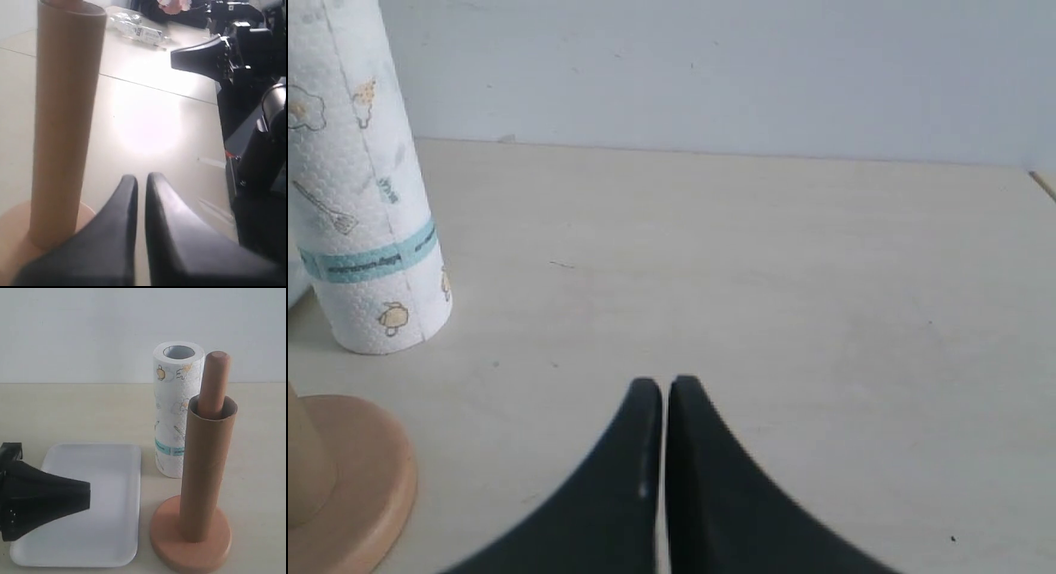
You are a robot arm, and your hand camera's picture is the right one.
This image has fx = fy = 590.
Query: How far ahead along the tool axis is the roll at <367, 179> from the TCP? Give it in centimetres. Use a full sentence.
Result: The forward distance from the fingertips along the tool axis to the roll at <367, 179> is 24.1 cm.
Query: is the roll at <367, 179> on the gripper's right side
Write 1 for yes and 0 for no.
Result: 0
